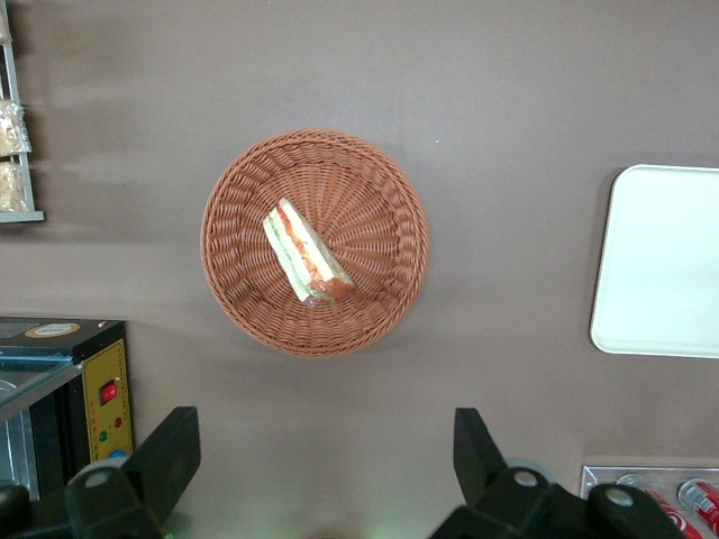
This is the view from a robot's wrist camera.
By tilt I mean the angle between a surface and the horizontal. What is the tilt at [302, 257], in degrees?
41°
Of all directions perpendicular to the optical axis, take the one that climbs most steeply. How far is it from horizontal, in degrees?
10°
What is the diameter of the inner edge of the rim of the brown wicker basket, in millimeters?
274 millimetres
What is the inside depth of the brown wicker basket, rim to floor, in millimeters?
41 millimetres
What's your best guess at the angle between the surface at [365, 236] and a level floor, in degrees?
2°
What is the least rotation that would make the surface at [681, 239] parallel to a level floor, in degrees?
1°
